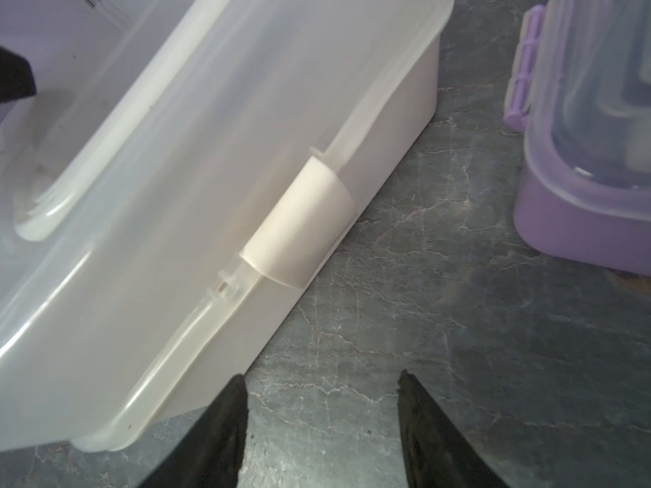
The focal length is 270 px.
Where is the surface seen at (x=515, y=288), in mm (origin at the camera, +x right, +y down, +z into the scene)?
(97, 21, 144)

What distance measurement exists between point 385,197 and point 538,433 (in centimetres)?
13.5

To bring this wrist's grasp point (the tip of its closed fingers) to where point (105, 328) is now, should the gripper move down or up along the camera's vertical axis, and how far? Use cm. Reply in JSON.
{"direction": "up", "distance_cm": 2.2}

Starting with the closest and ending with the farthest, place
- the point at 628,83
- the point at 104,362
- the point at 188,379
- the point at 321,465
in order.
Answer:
1. the point at 628,83
2. the point at 104,362
3. the point at 188,379
4. the point at 321,465

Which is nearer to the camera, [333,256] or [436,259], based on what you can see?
[436,259]

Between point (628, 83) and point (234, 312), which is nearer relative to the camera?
point (628, 83)

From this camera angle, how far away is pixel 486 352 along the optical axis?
0.141 meters

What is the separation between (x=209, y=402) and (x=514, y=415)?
161mm

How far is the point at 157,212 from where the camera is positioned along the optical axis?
3.35 inches

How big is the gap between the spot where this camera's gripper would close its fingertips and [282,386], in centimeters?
8.9

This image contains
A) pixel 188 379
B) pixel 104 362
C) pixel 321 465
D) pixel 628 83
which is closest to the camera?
pixel 628 83

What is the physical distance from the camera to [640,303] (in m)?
0.125

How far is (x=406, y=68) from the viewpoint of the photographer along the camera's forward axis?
12.3cm

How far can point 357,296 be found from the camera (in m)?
0.173

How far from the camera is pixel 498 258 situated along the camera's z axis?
15.1 centimetres

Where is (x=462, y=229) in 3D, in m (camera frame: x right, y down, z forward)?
(0.079, -0.008, 0.162)

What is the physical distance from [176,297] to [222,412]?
4.6 centimetres

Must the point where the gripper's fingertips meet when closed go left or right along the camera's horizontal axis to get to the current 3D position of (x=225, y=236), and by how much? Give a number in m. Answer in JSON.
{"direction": "left", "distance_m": 0.037}

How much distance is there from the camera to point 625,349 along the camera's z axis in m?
0.123

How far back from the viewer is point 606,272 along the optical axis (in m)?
0.133

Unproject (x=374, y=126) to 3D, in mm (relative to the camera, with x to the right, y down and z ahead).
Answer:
(22, -51, 127)

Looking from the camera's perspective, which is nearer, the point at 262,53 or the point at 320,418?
the point at 262,53

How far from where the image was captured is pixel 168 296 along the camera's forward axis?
101 millimetres

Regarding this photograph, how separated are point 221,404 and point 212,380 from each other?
0.262ft

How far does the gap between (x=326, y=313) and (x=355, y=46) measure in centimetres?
13.5

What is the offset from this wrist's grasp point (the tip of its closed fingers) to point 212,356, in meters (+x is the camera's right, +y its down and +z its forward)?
(-0.054, 0.002, 0.038)

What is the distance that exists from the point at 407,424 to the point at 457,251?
9.8 cm
